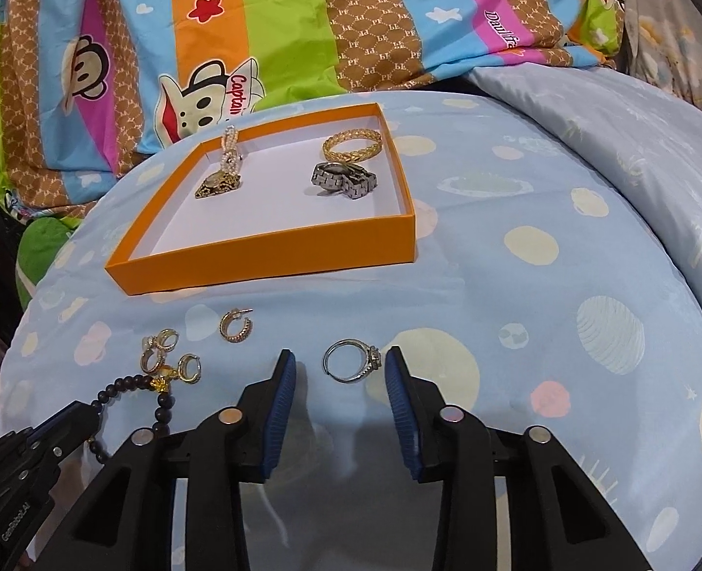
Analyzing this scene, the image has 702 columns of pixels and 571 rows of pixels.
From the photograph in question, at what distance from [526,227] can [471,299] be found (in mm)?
71

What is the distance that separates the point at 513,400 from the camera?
0.102m

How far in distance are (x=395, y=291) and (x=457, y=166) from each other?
5.32 inches

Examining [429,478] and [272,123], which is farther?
[272,123]

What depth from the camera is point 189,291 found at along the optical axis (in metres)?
0.169

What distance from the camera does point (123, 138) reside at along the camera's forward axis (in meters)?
0.425

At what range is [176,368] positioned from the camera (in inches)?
5.38

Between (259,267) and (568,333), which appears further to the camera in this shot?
(259,267)

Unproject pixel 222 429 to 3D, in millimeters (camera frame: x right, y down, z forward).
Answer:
(-33, 38, 67)

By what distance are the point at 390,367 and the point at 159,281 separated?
0.498 ft

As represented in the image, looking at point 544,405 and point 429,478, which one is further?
point 544,405

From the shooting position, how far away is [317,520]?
0.086m

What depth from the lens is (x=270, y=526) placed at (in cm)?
8.5

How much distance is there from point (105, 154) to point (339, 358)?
2.232 ft

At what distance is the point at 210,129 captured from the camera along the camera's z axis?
401 millimetres

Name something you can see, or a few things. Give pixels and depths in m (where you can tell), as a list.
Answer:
- bed (559,211): 0.168 m
- bright striped quilt (262,19)

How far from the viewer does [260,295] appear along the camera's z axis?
157mm

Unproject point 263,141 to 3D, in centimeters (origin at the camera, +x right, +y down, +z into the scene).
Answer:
(-9.4, -15.6, 29.1)
